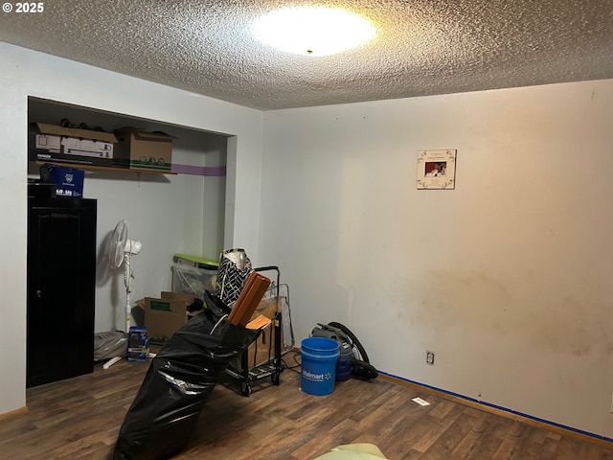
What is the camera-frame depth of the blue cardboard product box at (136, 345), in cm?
390.2
